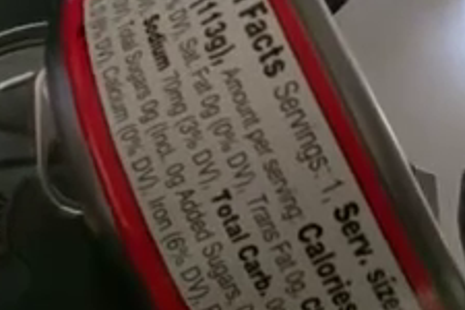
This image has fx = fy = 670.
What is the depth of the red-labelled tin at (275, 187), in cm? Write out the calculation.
Physical size ≈ 3.3 cm
Opposite edges: (130, 263), (389, 128)
Apparent size = sqrt((389 - 130)^2 + (263 - 128)^2) = 292 px
Distance from the camera = focal length * physical size / apparent size = 670 * 3.3 / 292 = 7.6 cm
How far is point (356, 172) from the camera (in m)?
0.076
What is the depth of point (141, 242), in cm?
7.7
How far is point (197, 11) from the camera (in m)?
0.082
